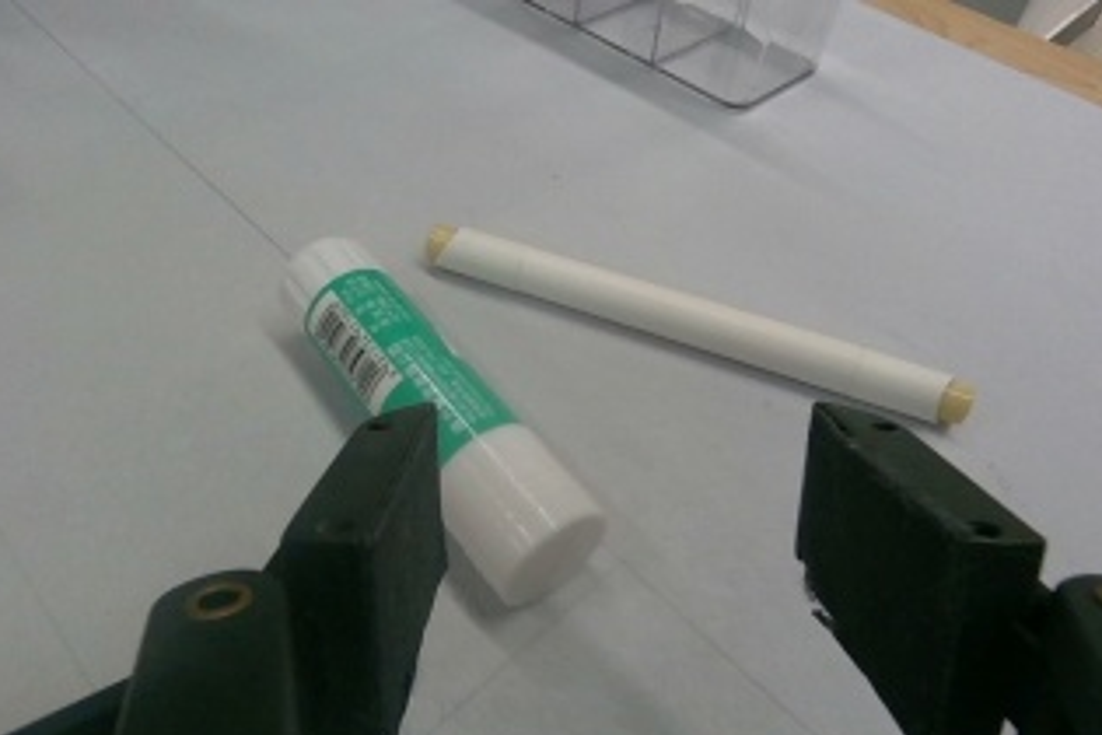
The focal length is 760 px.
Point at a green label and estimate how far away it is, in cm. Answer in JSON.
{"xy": [390, 355], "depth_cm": 16.0}
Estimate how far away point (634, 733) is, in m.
0.140
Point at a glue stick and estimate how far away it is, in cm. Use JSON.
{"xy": [523, 516], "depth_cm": 13.9}
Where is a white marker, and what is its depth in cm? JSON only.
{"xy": [837, 365], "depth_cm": 19.0}
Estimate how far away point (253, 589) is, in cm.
6.6
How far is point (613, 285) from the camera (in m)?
0.200
